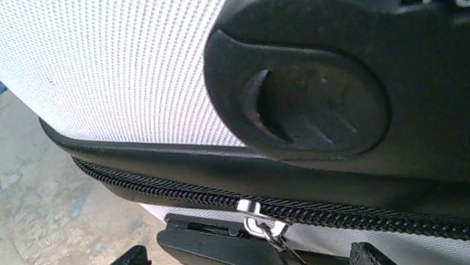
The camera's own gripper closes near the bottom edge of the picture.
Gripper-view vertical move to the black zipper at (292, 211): Up
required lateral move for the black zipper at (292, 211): Right
